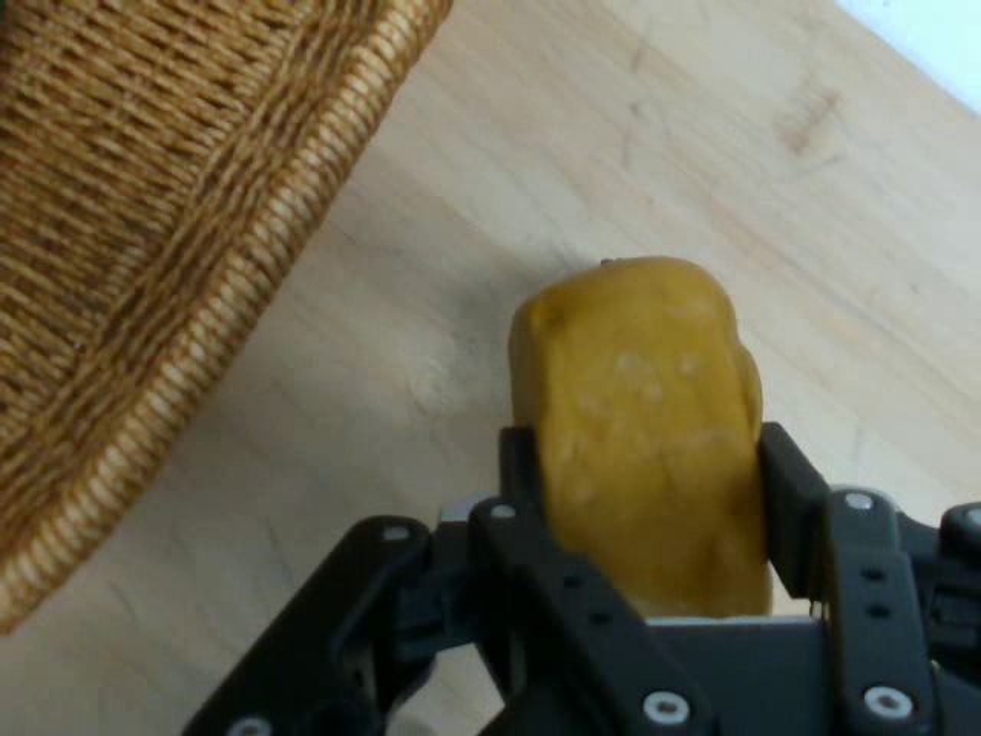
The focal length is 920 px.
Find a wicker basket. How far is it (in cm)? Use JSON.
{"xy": [138, 230], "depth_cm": 23.6}
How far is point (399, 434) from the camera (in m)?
0.24
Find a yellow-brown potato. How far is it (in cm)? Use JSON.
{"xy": [644, 428], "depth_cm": 17.5}
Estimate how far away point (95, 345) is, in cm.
22.7
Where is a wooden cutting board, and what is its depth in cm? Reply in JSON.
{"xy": [462, 292], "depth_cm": 24.8}
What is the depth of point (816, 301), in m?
0.26
